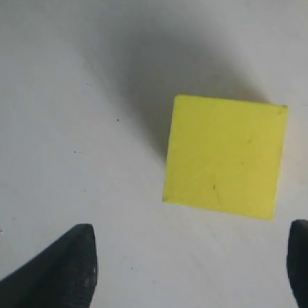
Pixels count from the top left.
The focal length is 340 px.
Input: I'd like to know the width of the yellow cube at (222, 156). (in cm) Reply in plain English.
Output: 5.9 cm
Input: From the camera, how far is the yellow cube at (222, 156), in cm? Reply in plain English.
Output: The yellow cube at (222, 156) sits about 17.6 cm away.
